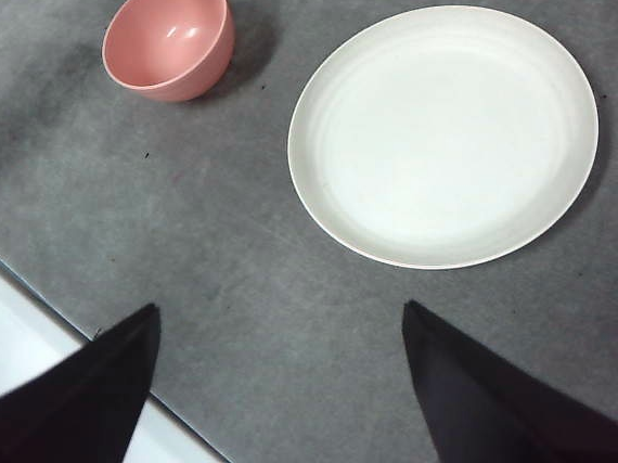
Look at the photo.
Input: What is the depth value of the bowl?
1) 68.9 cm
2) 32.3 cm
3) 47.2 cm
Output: 3)
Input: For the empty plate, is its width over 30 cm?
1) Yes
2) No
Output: 2)
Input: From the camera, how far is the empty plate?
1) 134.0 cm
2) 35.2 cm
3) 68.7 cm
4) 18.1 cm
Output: 2)
